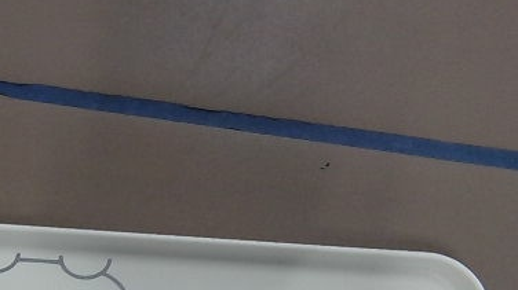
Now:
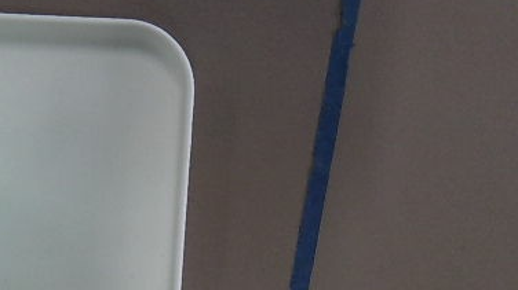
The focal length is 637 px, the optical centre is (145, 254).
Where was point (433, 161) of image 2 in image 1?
out of view
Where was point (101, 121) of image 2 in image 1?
out of view
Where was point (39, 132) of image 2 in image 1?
out of view
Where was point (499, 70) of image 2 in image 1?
out of view
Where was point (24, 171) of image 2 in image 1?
out of view
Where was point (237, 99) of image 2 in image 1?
out of view
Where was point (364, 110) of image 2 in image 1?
out of view
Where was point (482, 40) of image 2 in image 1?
out of view
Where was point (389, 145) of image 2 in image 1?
out of view
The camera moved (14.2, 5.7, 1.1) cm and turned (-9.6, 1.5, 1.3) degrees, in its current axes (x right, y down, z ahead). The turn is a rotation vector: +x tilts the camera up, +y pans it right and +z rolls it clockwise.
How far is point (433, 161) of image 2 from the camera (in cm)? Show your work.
Same point in image 1: out of view, so can't triangulate
Estimated depth ≈ 32.1 cm
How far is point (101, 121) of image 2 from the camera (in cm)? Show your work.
Same point in image 1: out of view, so can't triangulate
Estimated depth ≈ 32.2 cm
